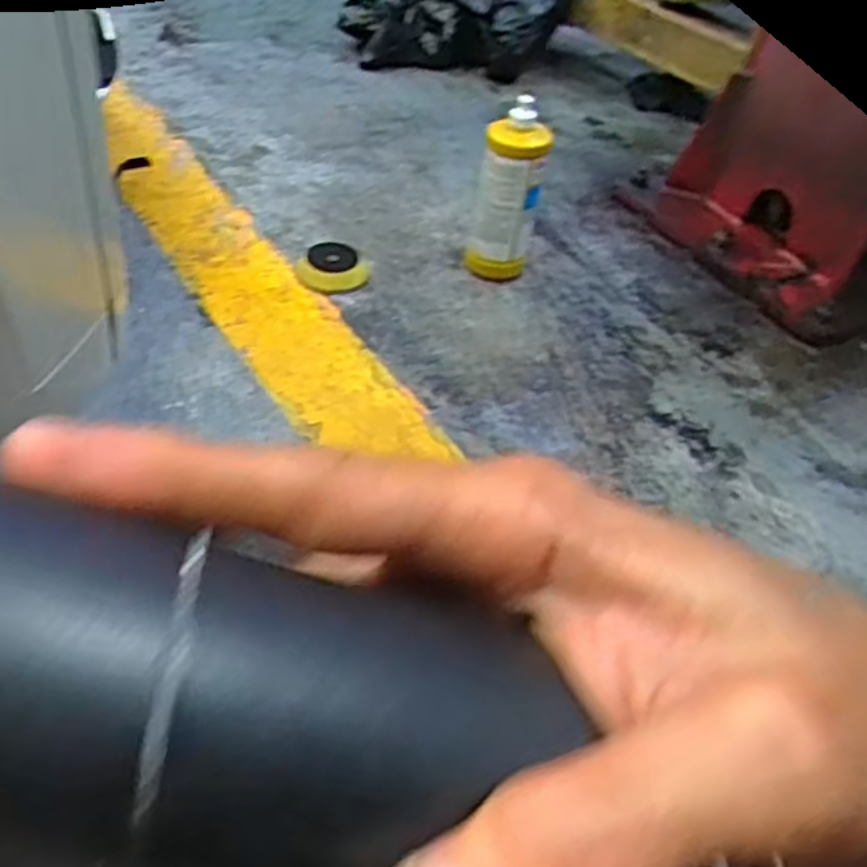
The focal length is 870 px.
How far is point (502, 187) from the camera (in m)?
1.119
